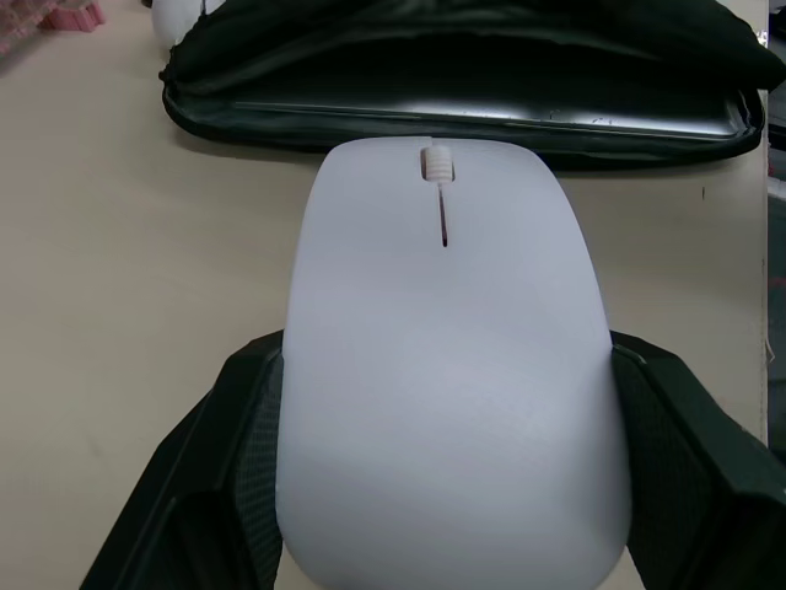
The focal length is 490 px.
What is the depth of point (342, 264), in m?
0.087
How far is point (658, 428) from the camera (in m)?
0.066
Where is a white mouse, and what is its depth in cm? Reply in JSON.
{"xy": [455, 454], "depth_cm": 6.9}
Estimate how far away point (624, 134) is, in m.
0.253
